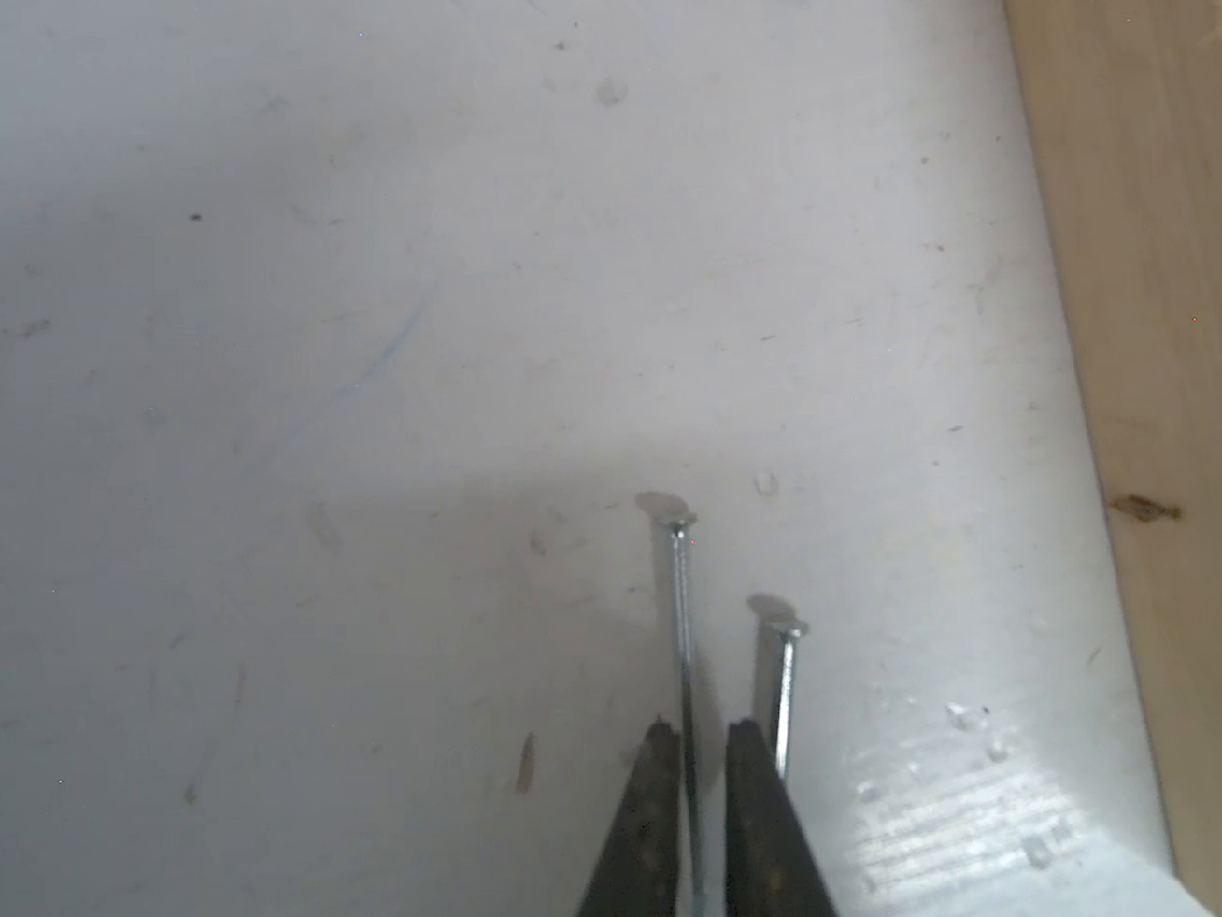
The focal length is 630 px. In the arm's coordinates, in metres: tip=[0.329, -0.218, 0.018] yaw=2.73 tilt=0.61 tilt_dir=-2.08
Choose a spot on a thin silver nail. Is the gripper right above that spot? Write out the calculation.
Thin silver nail: pixel (680, 623)
Spot straight below the gripper: (696, 733)
Offset right in the image ≈ -0.003 m
Offset up in the image ≈ 0.016 m
Image right, in the arm's axes = (cos(yaw), sin(yaw)) = (cos(2.73), sin(2.73)) = (-0.916, 0.400)
Image up, in the arm's axes = (-sin(yaw), cos(yaw)) = (-0.400, -0.916)
Move = offset right * image right + offset up * image up = -0.003 * (-0.916, 0.400) + 0.016 * (-0.400, -0.916) = (-0.004, -0.016) m
New position = tip + move = (0.329, -0.218) + (-0.004, -0.016) = (0.325, -0.234) m
Distance to move = sqrt((-0.004)^2 + (-0.016)^2) = 0.016 m
Lined up (within 0.02 m)? 0.016 < 0.02, so yes
